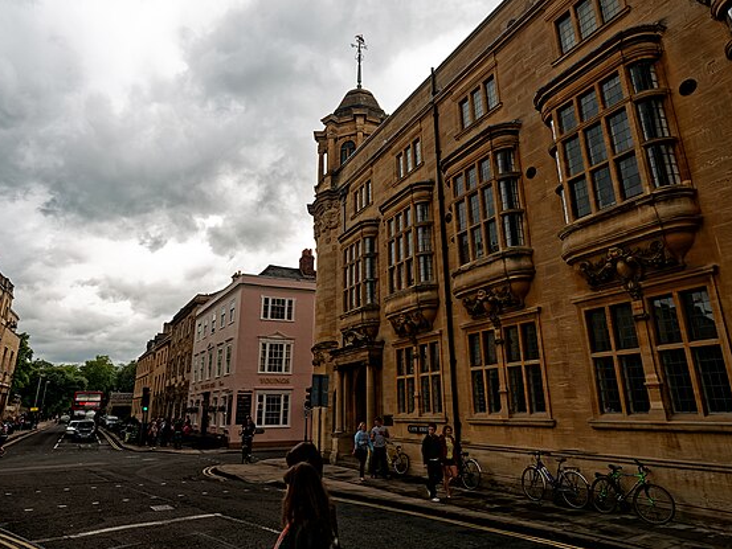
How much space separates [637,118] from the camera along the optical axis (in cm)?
1077

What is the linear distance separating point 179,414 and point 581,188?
49120mm

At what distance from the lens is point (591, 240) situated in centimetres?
1136

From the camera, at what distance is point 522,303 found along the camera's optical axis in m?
13.7

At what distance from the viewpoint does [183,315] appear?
183ft

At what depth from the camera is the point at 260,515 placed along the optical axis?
1067 centimetres

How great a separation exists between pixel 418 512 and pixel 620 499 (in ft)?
14.0

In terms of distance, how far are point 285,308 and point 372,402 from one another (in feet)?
66.4

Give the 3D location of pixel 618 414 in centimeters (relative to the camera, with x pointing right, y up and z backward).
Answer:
(572, -316, -1106)

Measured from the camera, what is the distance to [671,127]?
10.5 meters

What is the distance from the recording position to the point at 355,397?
22.7 meters

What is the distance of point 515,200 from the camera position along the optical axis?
47.1 feet

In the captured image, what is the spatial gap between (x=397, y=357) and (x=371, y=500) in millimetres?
6930

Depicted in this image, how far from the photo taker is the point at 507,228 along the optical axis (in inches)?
558

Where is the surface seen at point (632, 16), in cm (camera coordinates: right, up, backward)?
(662, 644, -1180)

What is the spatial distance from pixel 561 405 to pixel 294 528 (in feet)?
35.4

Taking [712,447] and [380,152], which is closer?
[712,447]

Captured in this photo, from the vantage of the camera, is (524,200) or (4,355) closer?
(524,200)

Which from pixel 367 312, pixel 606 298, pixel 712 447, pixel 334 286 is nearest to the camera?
pixel 712 447

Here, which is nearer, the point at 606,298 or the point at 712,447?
the point at 712,447

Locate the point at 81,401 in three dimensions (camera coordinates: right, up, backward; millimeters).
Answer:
(-36657, -16276, -62254)

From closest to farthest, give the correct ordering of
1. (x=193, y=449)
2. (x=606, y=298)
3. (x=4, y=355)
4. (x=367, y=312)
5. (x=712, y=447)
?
(x=712, y=447), (x=606, y=298), (x=367, y=312), (x=193, y=449), (x=4, y=355)

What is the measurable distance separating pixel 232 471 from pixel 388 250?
10891mm
